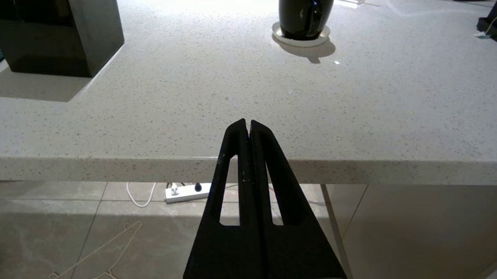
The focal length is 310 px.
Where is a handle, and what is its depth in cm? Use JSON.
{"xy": [314, 12], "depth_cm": 49.0}
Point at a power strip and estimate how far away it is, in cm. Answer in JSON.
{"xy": [180, 193], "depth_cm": 134.7}
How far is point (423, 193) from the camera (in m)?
0.660
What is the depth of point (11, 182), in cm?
143.7
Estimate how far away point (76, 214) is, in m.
1.306
